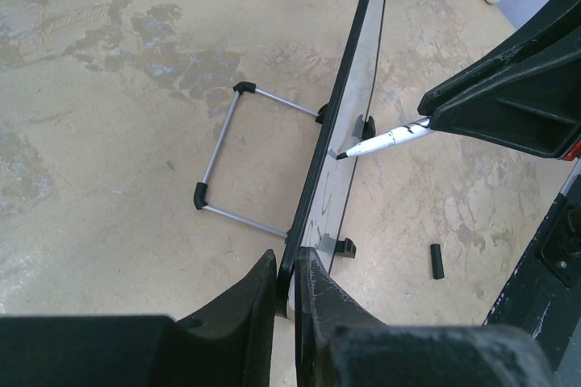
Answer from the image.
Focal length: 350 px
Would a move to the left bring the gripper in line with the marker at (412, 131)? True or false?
false
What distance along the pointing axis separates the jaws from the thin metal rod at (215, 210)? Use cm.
In the gripper's forward direction, the gap from the tips to the thin metal rod at (215, 210) measures 13.5 cm.
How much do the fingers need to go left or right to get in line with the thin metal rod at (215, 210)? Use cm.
Centering the tool tip on the thin metal rod at (215, 210) calls for a sideways translation of 8.4 cm to the left.
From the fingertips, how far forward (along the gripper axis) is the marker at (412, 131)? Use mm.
For the fingertips to be even with the marker at (412, 131), the arm must advance 77 mm.
